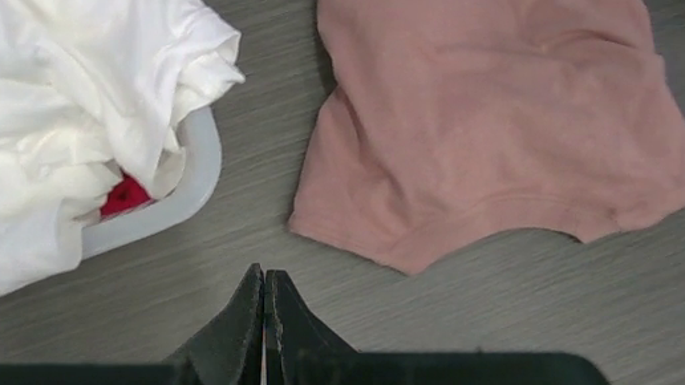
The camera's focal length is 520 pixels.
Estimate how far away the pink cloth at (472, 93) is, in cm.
36.0
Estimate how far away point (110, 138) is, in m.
0.266
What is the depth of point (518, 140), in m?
0.357
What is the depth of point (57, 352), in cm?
34.7
